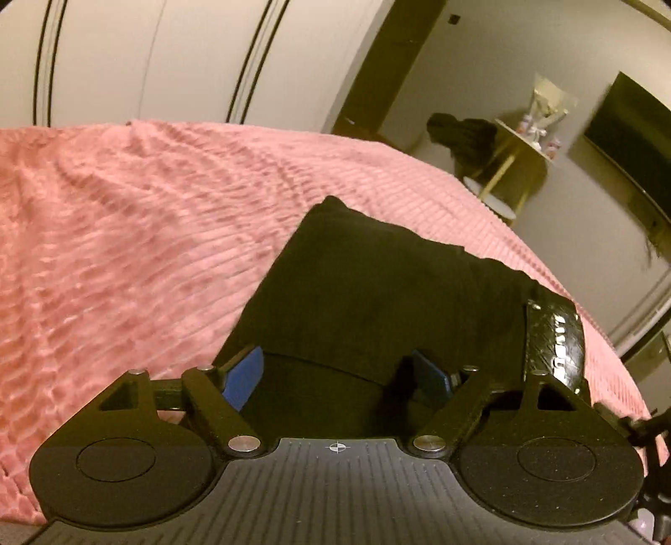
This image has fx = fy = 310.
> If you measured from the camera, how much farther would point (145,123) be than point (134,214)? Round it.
Roughly 5 in farther from the camera.
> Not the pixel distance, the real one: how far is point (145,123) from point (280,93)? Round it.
They're about 37 in apart.
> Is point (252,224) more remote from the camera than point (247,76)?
No
